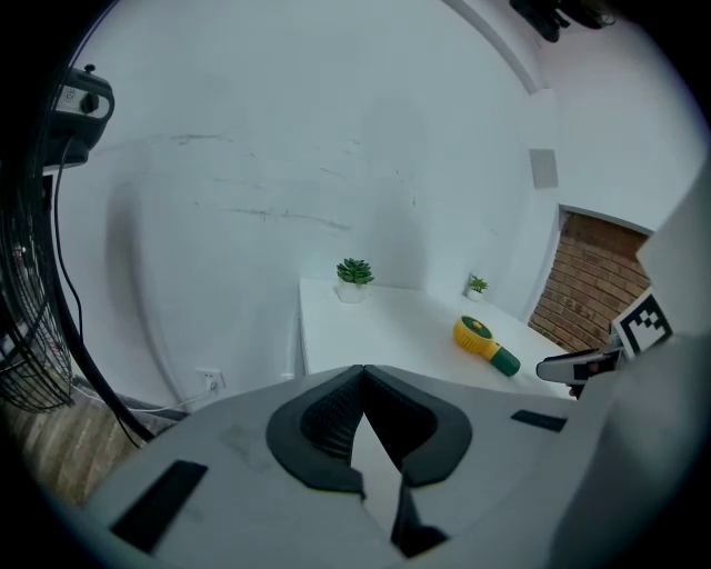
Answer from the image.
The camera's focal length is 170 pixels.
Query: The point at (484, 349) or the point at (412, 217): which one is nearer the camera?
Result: the point at (484, 349)
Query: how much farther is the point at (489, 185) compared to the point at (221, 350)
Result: 108 mm
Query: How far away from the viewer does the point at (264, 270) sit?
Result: 345 mm
